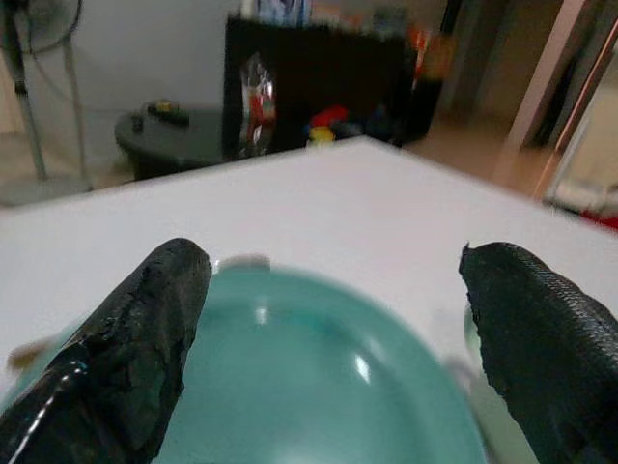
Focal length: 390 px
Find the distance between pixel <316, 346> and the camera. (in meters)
0.246 m.
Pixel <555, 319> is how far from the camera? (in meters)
0.067 m.
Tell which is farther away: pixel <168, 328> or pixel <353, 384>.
Pixel <353, 384>.
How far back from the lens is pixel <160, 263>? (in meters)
0.079 m.
